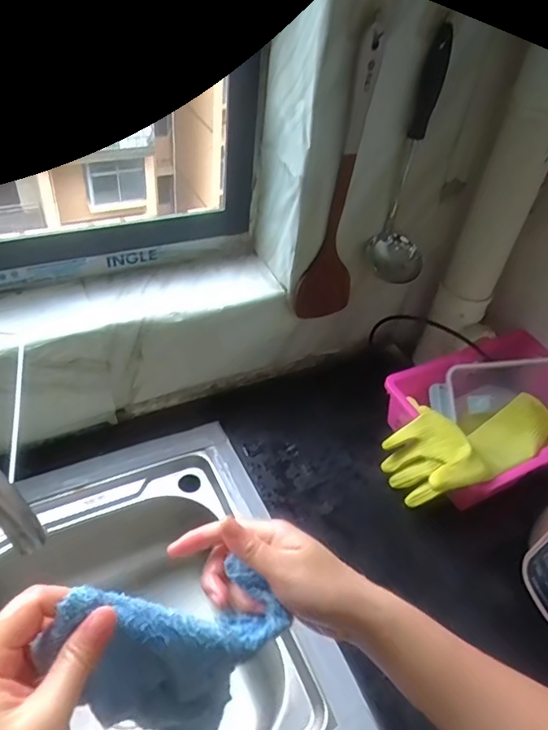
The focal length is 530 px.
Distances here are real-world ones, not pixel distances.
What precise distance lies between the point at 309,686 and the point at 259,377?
44.6 cm

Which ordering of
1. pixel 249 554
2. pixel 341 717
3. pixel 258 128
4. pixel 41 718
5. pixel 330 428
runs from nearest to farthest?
pixel 41 718, pixel 249 554, pixel 341 717, pixel 258 128, pixel 330 428

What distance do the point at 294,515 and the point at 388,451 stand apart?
15.3 cm

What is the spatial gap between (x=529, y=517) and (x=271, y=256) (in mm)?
524

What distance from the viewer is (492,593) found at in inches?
25.19

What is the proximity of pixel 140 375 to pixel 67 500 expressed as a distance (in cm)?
18.4

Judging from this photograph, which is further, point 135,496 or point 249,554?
point 135,496

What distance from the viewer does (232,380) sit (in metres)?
0.82

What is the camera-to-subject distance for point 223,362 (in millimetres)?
781

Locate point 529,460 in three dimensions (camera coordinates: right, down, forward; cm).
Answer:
(32.7, 12.2, 68.3)

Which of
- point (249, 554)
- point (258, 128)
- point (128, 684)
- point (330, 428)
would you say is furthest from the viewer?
point (330, 428)

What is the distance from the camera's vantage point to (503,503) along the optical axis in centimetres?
76.3

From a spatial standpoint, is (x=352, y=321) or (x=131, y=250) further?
(x=352, y=321)

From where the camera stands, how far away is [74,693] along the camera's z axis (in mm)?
264

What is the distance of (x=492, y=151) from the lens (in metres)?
0.67

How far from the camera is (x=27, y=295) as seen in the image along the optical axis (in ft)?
2.26

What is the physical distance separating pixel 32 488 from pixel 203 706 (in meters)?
0.42

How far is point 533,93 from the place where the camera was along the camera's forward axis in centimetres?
60.2

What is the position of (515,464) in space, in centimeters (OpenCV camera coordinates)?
(31.4, 12.9, 69.2)

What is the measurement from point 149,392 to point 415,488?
1.275 ft

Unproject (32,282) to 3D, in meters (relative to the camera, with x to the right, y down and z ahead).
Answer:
(-0.318, -0.109, 0.703)

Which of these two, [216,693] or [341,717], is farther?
[341,717]

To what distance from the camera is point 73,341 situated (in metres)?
0.64
